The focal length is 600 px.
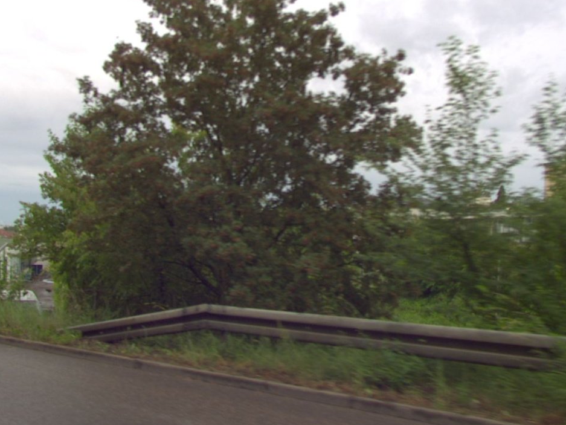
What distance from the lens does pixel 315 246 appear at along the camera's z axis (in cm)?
1050

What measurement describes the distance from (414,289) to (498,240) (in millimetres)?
3640

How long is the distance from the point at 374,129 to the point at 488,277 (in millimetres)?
3826

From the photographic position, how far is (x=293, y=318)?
22.6ft

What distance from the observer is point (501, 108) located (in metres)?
6.83

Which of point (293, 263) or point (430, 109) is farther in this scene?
point (293, 263)

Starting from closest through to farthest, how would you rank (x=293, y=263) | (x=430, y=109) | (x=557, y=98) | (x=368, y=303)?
(x=557, y=98), (x=430, y=109), (x=293, y=263), (x=368, y=303)

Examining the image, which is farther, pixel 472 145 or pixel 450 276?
pixel 472 145

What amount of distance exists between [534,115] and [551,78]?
1.27 feet

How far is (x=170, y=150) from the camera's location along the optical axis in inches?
353

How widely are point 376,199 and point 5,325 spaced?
6.68 m

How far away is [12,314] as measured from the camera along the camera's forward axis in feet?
33.9

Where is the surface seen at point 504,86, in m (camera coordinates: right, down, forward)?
(2.30, -1.28, 6.64)

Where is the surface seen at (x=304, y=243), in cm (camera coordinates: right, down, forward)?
(35, 52, 1053)

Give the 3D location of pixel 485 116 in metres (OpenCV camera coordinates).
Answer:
(2.23, -1.03, 7.02)

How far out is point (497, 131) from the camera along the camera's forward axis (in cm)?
688

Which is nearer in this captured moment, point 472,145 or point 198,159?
point 472,145

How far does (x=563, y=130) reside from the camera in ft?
21.5

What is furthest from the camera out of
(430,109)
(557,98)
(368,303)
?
(368,303)

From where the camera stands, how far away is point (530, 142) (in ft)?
22.1

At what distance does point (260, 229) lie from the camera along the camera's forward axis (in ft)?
28.8

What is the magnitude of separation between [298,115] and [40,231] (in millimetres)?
15133

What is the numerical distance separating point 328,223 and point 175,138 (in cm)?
272
